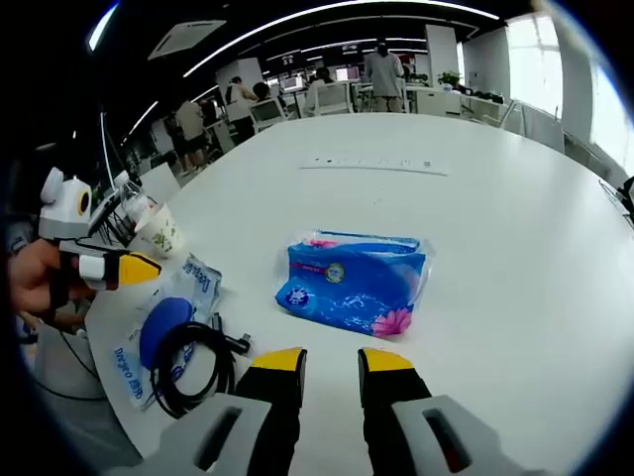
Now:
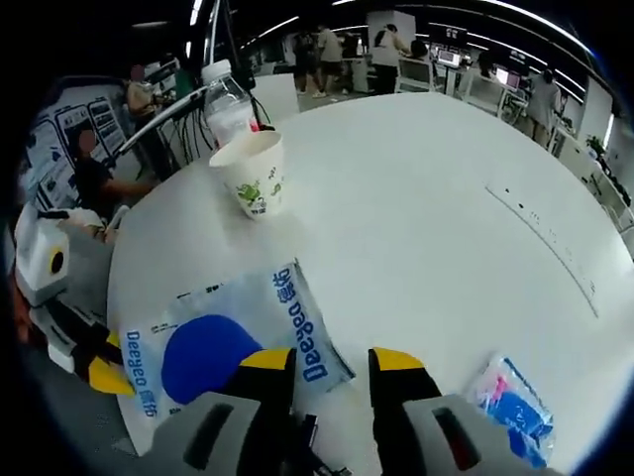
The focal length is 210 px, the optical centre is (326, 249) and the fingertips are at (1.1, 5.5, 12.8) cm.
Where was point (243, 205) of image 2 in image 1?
[159, 249]
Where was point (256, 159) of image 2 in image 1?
[156, 216]
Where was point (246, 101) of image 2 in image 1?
[141, 193]
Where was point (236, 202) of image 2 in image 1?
[155, 249]
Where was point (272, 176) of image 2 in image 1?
[168, 224]
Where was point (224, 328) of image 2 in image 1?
[166, 304]
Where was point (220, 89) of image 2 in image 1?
[126, 191]
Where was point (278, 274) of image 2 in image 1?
[184, 265]
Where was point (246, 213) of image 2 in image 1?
[162, 255]
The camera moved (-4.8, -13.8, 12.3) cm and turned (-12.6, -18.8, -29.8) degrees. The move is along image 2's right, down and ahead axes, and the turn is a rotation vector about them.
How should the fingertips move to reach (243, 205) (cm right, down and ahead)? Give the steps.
Match in image 1: (159, 249)
Lens distortion: too large to triangulate
Depth by eye ≈ 20.8 cm
Right of the camera ≈ -8.9 cm
Down from the camera ≈ -4.7 cm
Offset = (right, down, depth) - fingertips = (-8.9, -4.7, 20.8) - (1.1, 5.5, 12.8) = (-10.0, -10.2, 8.0) cm
Between the fingers? no
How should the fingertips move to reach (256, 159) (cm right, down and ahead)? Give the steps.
Match in image 1: (156, 216)
Lens distortion: too large to triangulate
Depth by eye ≈ 16.0 cm
Right of the camera ≈ -6.0 cm
Down from the camera ≈ -7.7 cm
Offset = (right, down, depth) - fingertips = (-6.0, -7.7, 16.0) - (1.1, 5.5, 12.8) = (-7.1, -13.2, 3.2) cm
Between the fingers? no
